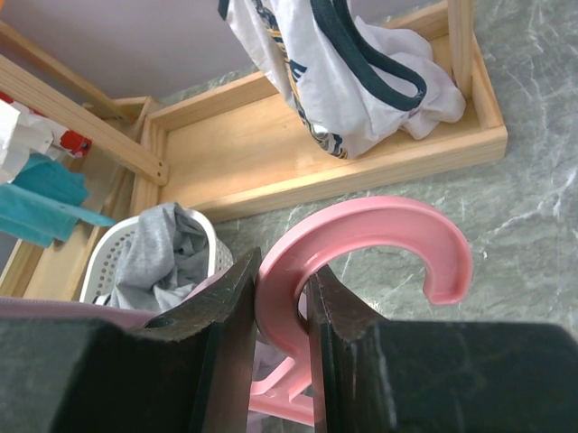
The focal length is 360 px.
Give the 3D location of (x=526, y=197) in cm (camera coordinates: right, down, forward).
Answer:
(26.9, -2.0, 40.9)

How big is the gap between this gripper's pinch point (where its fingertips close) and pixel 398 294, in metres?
0.319

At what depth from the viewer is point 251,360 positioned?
0.121m

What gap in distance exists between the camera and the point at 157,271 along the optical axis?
461 millimetres

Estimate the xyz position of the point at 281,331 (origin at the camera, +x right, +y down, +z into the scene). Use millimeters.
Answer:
(-5, 44, 134)

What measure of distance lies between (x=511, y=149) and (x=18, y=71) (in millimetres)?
624

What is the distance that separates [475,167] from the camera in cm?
44.5

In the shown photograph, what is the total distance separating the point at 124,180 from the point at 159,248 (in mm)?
264

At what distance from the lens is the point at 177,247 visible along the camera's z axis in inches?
20.21

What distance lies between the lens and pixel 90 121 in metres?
0.527

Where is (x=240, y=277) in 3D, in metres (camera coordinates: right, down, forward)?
(-0.017, 0.019, 0.109)

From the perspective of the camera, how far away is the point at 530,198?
0.406m

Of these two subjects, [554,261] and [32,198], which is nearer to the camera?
[554,261]

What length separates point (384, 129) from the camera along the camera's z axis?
378mm

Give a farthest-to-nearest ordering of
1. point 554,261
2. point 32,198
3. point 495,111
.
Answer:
point 32,198, point 495,111, point 554,261

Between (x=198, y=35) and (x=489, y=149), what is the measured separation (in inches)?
20.89

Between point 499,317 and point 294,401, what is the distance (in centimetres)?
30.5

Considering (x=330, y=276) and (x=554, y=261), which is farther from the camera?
(x=554, y=261)

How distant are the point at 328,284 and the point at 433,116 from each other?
17.05 inches

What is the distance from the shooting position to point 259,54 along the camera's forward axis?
491 millimetres

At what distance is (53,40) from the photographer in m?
0.655

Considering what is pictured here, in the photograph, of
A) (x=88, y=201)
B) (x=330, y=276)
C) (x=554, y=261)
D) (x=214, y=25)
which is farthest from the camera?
(x=88, y=201)

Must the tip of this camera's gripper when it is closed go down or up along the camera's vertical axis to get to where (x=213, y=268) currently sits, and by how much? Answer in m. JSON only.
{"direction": "down", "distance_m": 0.050}

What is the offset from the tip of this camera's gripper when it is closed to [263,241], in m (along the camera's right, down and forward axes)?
(-0.043, 0.022, 0.387)

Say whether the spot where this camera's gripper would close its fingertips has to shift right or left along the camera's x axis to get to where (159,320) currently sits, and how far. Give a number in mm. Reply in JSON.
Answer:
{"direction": "left", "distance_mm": 24}

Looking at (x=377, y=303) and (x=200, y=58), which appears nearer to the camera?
(x=377, y=303)

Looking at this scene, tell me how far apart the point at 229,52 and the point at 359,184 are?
15.52 inches
